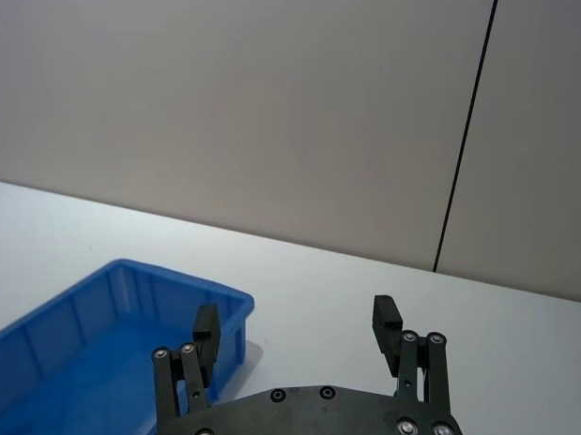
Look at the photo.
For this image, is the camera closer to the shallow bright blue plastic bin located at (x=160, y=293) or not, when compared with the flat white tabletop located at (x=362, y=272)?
yes
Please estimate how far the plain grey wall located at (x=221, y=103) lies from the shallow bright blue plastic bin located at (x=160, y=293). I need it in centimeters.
31.2 cm
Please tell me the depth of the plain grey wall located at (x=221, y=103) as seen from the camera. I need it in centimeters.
57.0 cm
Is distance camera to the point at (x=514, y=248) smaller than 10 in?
no
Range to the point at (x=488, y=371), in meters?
0.379 m
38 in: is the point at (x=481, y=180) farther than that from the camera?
no
